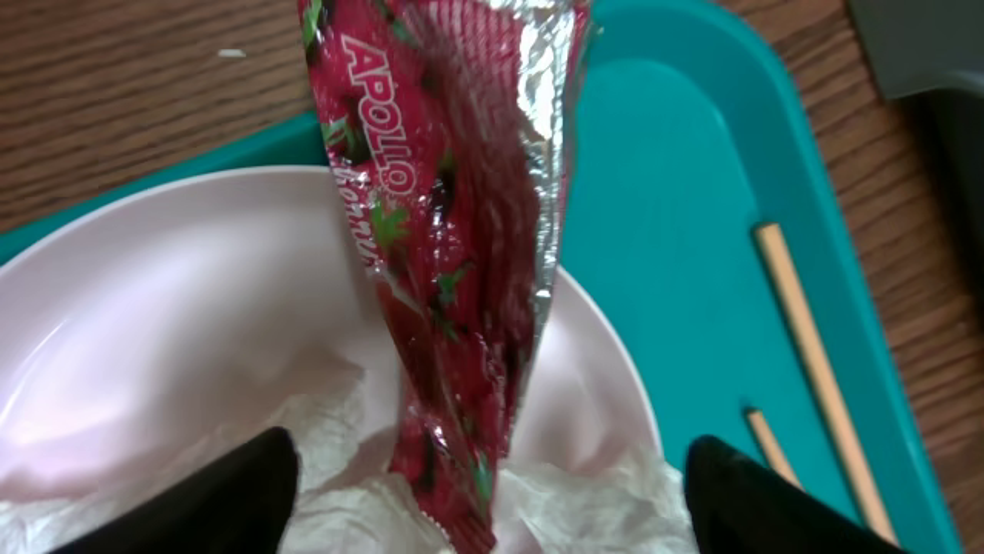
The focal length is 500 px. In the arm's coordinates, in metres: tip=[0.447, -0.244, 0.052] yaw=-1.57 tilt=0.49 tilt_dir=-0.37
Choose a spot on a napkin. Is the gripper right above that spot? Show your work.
Napkin: at (332, 447)
Spot straight below the gripper: (478, 436)
Error right in the picture ≈ -0.033 m
Error up in the picture ≈ -0.011 m
Picture right, in the arm's axes = (cos(yaw), sin(yaw)) = (cos(-1.57), sin(-1.57)) = (0.001, -1.000)
Picture up, in the arm's axes = (-sin(yaw), cos(yaw)) = (1.000, 0.001)
Move = error right × picture right + error up × picture up = -0.033 × (0.001, -1.000) + (-0.011) × (1.000, 0.001) = (-0.011, 0.033) m
New position = tip + move = (0.447, -0.244) + (-0.011, 0.033) = (0.436, -0.211) m
Length of the move = √((-0.011)² + 0.033²) = 0.035 m
Lined up (within 0.02 m)? 0.035 ≥ 0.02, so no
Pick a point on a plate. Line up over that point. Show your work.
Plate: at (154, 308)
Spot straight below the gripper: (478, 436)
Error right in the picture ≈ -0.077 m
Error up in the picture ≈ 0.025 m
Picture right, in the arm's axes = (cos(yaw), sin(yaw)) = (cos(-1.57), sin(-1.57)) = (0.001, -1.000)
Picture up, in the arm's axes = (-sin(yaw), cos(yaw)) = (1.000, 0.001)
Move = error right × picture right + error up × picture up = -0.077 × (0.001, -1.000) + 0.025 × (1.000, 0.001) = (0.025, 0.077) m
New position = tip + move = (0.447, -0.244) + (0.025, 0.077) = (0.472, -0.167) m
Length of the move = √(0.025² + 0.077²) = 0.081 m
Already lined up (within 0.02 m)? 0.081 ≥ 0.02, so no
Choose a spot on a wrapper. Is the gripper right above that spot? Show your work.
Wrapper: at (446, 263)
Spot straight below the gripper: (478, 436)
Error right in the picture ≈ -0.007 m
Error up in the picture ≈ 0.037 m
Picture right, in the arm's axes = (cos(yaw), sin(yaw)) = (cos(-1.57), sin(-1.57)) = (0.001, -1.000)
Picture up, in the arm's axes = (-sin(yaw), cos(yaw)) = (1.000, 0.001)
Move = error right × picture right + error up × picture up = -0.007 × (0.001, -1.000) + 0.037 × (1.000, 0.001) = (0.037, 0.007) m
New position = tip + move = (0.447, -0.244) + (0.037, 0.007) = (0.484, -0.237) m
Length of the move = √(0.037² + 0.007²) = 0.038 m
Lined up (within 0.02 m)? 0.038 ≥ 0.02, so no
